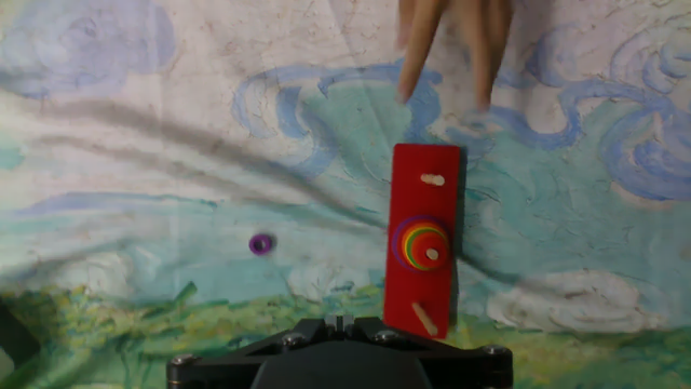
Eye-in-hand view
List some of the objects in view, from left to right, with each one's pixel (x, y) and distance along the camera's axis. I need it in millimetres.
purple ring: [260, 244], 451 mm
red wooden peg board: [410, 198], 446 mm
colorful stacking ring: [420, 243], 415 mm

